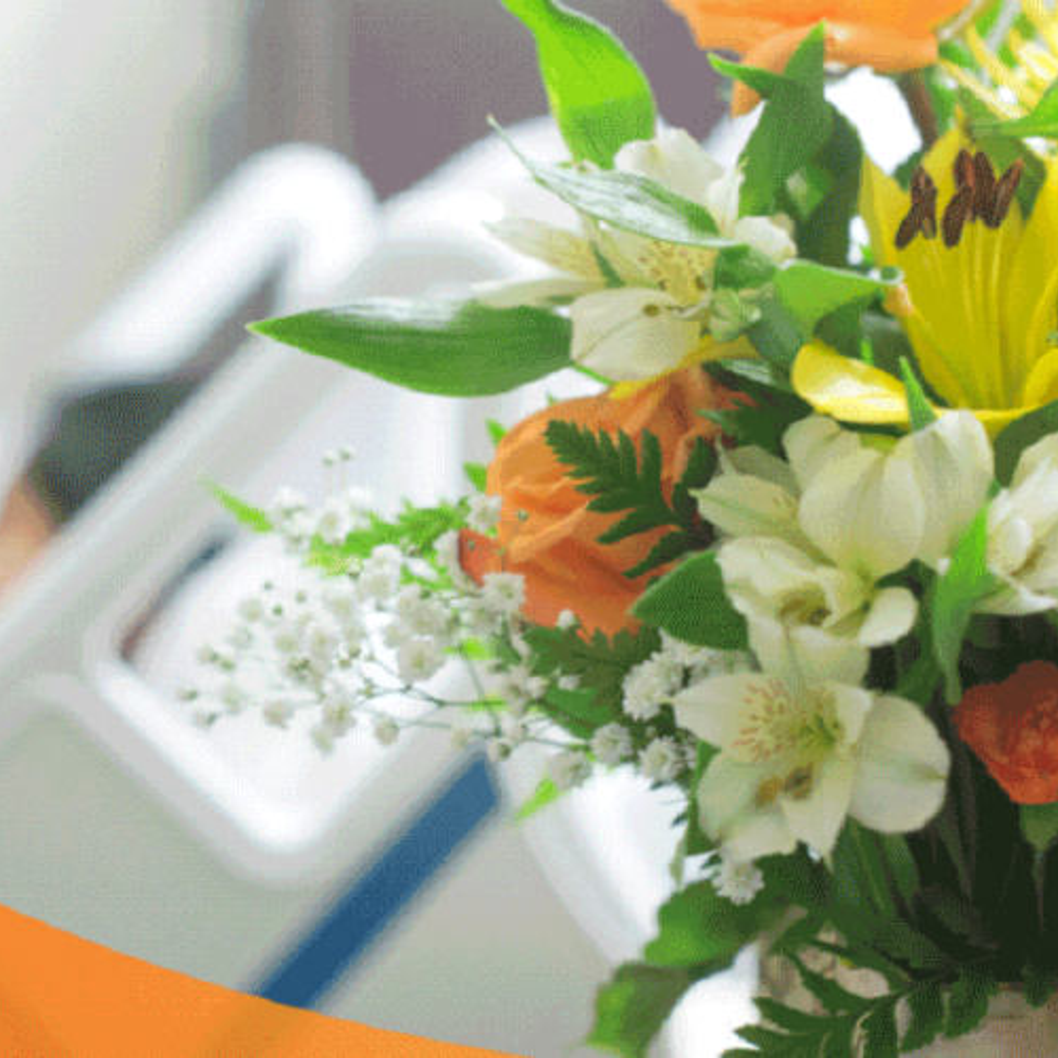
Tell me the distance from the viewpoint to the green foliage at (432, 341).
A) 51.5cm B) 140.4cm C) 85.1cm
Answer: A
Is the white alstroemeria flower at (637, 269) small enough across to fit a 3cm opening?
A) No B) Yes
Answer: A
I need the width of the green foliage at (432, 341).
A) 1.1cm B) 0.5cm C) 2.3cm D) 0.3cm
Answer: C
